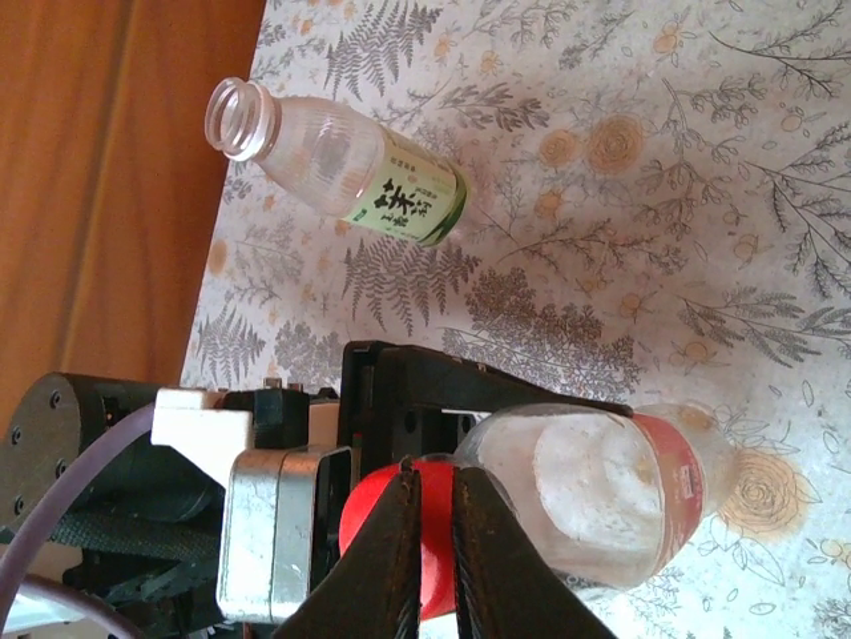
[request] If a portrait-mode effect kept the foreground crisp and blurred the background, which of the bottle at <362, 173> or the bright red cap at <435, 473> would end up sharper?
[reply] the bright red cap
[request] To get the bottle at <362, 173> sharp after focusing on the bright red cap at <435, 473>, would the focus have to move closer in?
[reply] no
